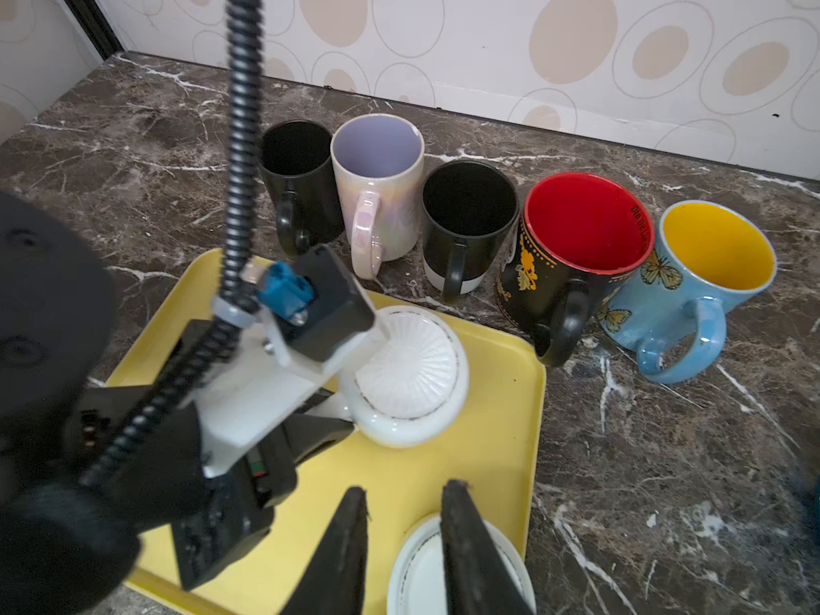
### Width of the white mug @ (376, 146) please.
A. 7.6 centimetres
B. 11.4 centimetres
A

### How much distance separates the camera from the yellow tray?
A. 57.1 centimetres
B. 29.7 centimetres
B

